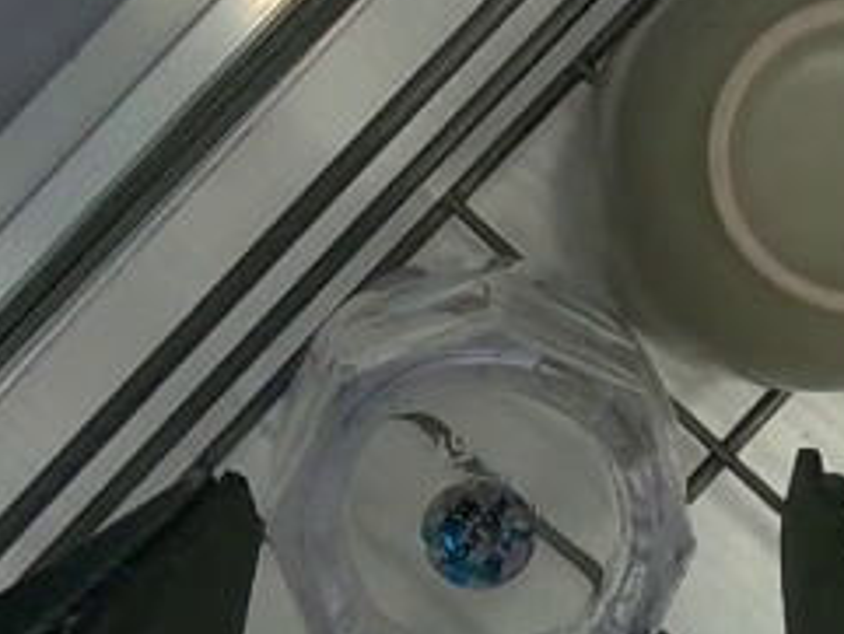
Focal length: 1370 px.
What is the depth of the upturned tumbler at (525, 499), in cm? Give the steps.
Physical size ~ 4.7 cm
Endpoints: (270, 535), (679, 478)
Apparent size = sqrt((679 - 270)**2 + (535 - 478)**2) = 413 px
Distance = focal length * physical size / apparent size = 1370 * 4.7 / 413 = 15.6 cm
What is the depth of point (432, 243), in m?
0.244
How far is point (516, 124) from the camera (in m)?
0.241
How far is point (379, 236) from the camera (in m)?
0.243
